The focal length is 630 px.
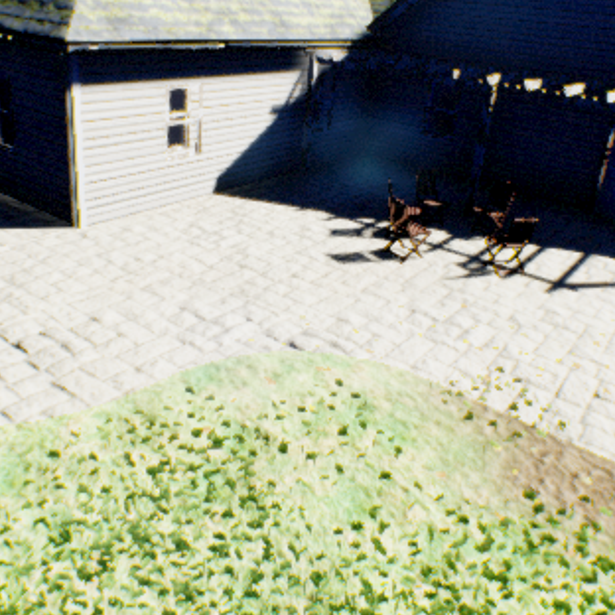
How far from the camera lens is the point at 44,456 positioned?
21.4 ft

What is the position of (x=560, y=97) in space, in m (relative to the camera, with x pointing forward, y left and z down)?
(12.34, -5.11, -4.27)

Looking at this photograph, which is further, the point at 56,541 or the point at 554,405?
the point at 554,405

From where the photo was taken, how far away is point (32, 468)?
6372mm

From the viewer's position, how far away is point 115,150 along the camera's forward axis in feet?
39.1

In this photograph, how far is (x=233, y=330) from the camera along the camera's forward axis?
9.02 meters

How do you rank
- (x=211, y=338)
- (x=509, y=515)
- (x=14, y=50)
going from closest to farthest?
(x=509, y=515) → (x=211, y=338) → (x=14, y=50)

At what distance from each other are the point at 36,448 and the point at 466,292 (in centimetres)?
707

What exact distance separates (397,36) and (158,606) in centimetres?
1611

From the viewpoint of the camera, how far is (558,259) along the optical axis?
12.5 meters

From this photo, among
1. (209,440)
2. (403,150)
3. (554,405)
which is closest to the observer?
(209,440)

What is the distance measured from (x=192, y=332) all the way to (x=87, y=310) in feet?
5.34

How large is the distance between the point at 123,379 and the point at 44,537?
237 centimetres

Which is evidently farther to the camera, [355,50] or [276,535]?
[355,50]

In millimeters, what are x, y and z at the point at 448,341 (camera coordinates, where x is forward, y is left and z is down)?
(9231, -2033, 460)

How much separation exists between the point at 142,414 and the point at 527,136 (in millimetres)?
12960

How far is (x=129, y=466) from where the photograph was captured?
6505 mm

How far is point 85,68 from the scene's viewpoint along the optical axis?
1077 cm

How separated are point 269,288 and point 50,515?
5195 millimetres

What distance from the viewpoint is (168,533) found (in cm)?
577

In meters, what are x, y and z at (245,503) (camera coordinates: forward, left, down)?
(6.10, 0.58, 1.79)

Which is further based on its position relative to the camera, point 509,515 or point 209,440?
point 209,440

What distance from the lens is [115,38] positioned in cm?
1076
